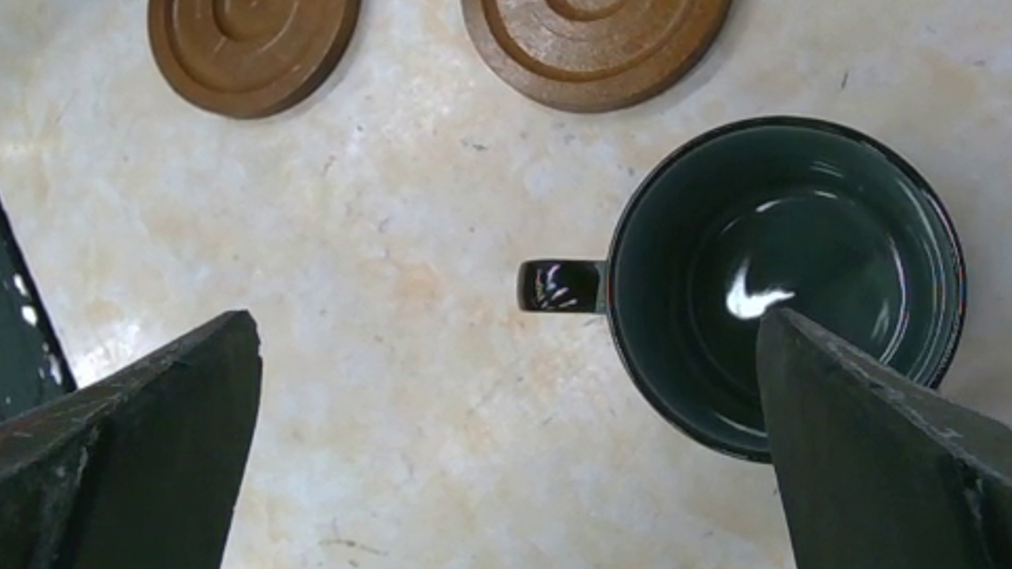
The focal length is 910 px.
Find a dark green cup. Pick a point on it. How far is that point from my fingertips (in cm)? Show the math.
Where the fingertips would meet: pixel (507, 331), depth ~ 14.9 cm
Dark green cup: pixel (788, 219), depth ~ 30.7 cm
Forward = object depth - fingertip depth = 30.7 - 14.9 = 15.8 cm
Right of the fingertips ~ 9.1 cm
Down from the fingertips ~ -1.6 cm
Straight-line distance = sqrt(forward**2 + right**2 + down**2) = sqrt(15.8**2 + 9.1**2 + (-1.6)**2) = 18.3 cm
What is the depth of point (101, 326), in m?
0.430
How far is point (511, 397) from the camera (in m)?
0.356
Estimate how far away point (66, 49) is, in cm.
45.7
